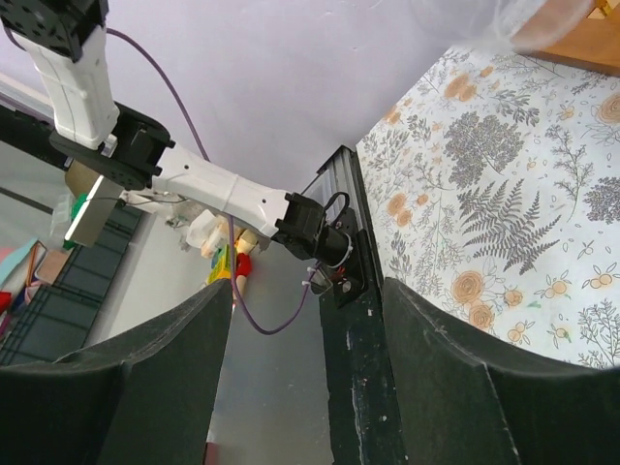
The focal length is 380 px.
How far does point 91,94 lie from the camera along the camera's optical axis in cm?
39.2

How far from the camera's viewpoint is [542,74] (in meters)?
0.482

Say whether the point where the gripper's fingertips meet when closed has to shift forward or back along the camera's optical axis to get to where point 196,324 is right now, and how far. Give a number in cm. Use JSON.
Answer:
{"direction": "back", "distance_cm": 4.8}

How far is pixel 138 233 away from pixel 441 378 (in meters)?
2.989

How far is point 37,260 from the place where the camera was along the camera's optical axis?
2.233m

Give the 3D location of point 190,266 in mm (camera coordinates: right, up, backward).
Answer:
(-898, -226, -2846)

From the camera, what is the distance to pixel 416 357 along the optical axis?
10.2cm

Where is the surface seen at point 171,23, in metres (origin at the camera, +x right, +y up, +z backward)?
(-0.253, 0.389, -0.688)

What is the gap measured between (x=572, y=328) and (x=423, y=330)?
310 millimetres

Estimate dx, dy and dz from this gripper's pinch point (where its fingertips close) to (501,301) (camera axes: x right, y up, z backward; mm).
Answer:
(199, -48, -242)

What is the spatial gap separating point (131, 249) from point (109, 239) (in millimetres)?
154

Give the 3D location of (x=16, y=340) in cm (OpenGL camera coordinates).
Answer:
(-149.9, -53.0, -192.2)

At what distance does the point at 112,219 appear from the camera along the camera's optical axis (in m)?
2.694

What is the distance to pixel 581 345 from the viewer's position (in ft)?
1.032

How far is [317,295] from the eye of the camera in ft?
2.257

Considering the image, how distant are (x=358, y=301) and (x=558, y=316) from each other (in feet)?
0.946

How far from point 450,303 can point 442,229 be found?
110mm

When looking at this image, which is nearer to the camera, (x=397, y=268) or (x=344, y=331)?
(x=397, y=268)

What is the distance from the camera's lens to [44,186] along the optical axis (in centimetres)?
271.3

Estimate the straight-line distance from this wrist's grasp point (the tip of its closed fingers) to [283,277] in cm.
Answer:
69.1

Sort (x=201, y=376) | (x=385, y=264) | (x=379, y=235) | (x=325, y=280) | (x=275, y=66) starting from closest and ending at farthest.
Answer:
(x=201, y=376)
(x=385, y=264)
(x=379, y=235)
(x=325, y=280)
(x=275, y=66)

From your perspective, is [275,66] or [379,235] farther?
[275,66]

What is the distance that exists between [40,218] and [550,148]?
9.771ft

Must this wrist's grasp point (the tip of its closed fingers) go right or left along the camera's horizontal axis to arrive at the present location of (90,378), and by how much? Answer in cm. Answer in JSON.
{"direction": "left", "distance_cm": 3.0}

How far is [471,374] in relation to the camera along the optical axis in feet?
0.220

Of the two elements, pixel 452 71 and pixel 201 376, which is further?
pixel 452 71

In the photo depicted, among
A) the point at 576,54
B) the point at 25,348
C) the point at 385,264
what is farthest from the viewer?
the point at 25,348
